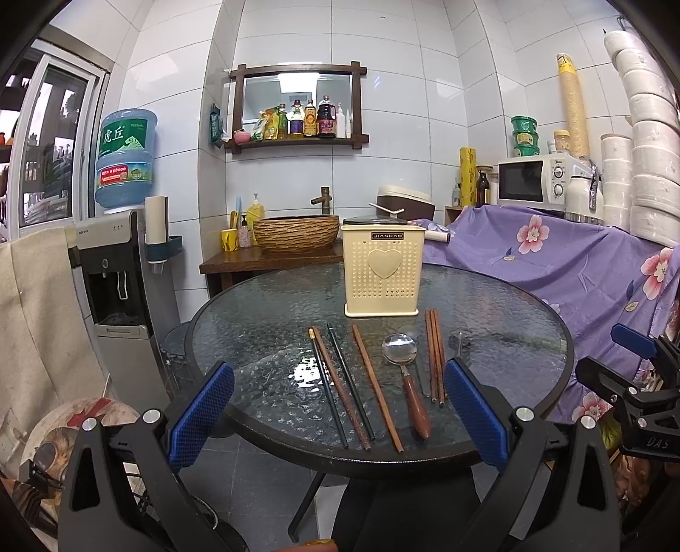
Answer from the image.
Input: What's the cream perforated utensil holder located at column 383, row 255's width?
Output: 13.0 centimeters
